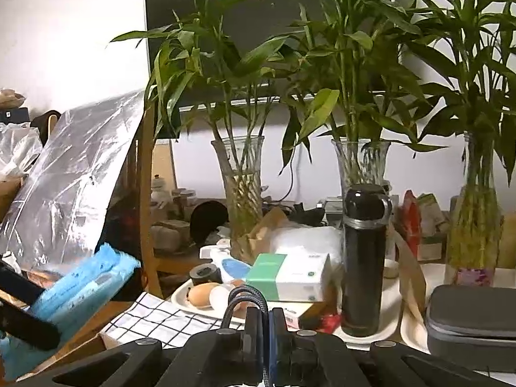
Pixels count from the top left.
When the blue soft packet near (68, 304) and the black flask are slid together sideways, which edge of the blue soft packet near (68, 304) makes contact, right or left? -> right
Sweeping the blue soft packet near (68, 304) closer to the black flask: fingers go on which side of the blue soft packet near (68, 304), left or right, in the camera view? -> left
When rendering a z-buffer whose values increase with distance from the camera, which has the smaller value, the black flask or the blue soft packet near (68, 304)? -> the blue soft packet
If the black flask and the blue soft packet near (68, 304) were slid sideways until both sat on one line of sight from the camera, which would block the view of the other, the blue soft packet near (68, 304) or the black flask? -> the blue soft packet
